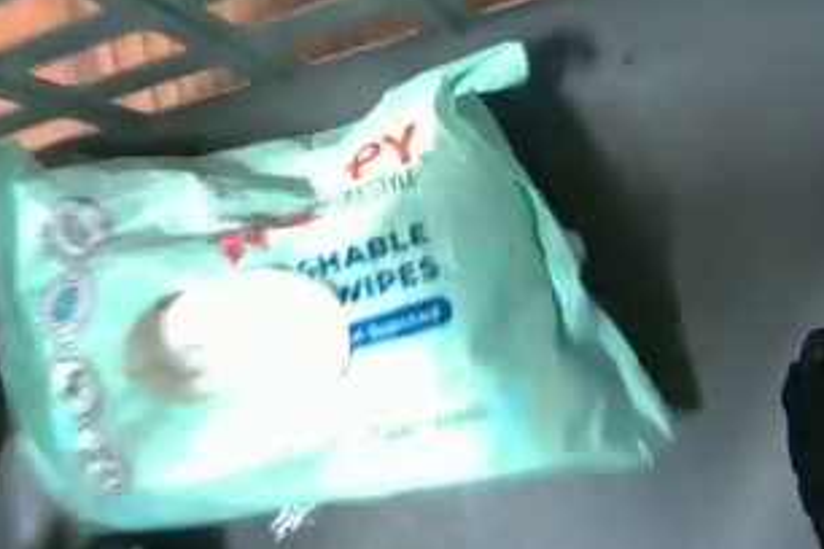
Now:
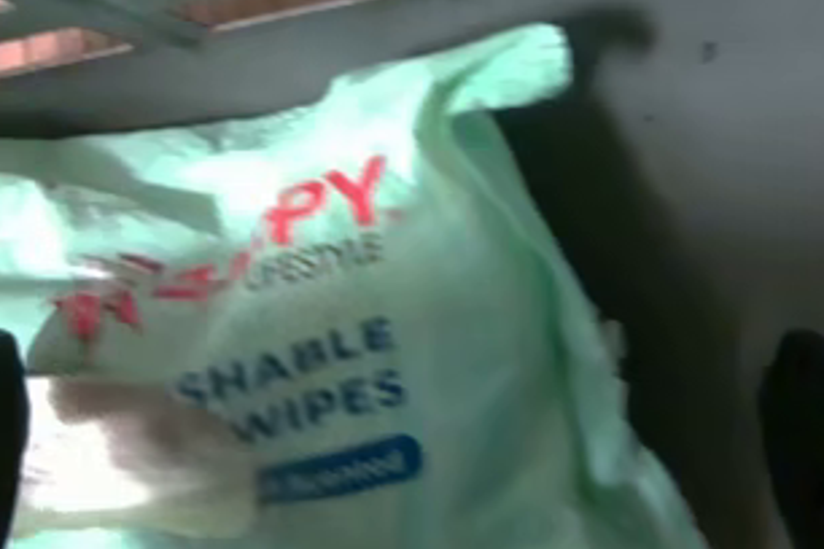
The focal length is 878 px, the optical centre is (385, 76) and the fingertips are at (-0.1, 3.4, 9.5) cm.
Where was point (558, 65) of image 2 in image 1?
[521, 63]
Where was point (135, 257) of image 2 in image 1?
[261, 214]
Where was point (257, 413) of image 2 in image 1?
[348, 285]
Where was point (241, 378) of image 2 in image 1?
[337, 262]
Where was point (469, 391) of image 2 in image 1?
[478, 266]
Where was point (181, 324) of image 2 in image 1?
[294, 238]
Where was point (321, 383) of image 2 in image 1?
[386, 265]
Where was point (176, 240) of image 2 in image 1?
[286, 203]
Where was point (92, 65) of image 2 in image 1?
[224, 99]
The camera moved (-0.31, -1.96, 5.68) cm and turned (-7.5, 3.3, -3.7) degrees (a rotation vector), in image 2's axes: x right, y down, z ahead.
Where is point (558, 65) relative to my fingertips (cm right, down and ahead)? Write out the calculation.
In image 1: (521, 63)
Lens distortion: small
With the camera's turn undone = (521, 63) rotated by (7.5, -3.3, 3.7) degrees = (475, -45)
Disparity in y = -45 − 65 = -110 px
Pixels from centre = -45 − 76 = -121 px
Depth = (focal length × move down − pixels from centre × move ahead) ÷ disparity = (878 × (-1.96) − (-121) × 5.68) ÷ (-110) = (-1720.88 − (-687.28)) ÷ (-110) = -1033.6 ÷ (-110) = 9.4 cm
Right of the camera = (x − centre x) × depth ÷ focal length = (558 − 385) × 9.4 ÷ 878 = 1.9 cm
Down from the camera = (y − centre y) × depth ÷ focal length = (65 − 76) × 9.4 ÷ 878 = -0.1 cm
Offset = (right, down, depth) − fingertips = (1.9, -0.1, 9.4) − (-0.1, 3.4, 9.5) = (2.0, -3.5, -0.1) cm
Would closing now pinch that exact spot? no
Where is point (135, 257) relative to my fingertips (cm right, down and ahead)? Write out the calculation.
In image 1: (261, 214)
Lens distortion: small
With the camera's turn undone = (261, 214) rotated by (7.5, -3.3, 3.7) degrees = (206, 89)
Disparity in y = 89 − 257 = -168 px
Pixels from centre = 89 − 76 = 13 px
Depth = (focal length × move down − pixels from centre × move ahead) ÷ disparity = (878 × (-1.96) − 13 × 5.68) ÷ (-168) = (-1720.88 − 73.84) ÷ (-168) = -1794.72 ÷ (-168) = 10.7 cm
Right of the camera = (x − centre x) × depth ÷ focal length = (135 − 385) × 10.7 ÷ 878 = -3.0 cm
Down from the camera = (y − centre y) × depth ÷ focal length = (257 − 76) × 10.7 ÷ 878 = 2.2 cm
Offset = (right, down, depth) − fingertips = (-3.0, 2.2, 10.7) − (-0.1, 3.4, 9.5) = (-2.9, -1.2, 1.2) cm
Would closing now pinch that exact spot? no
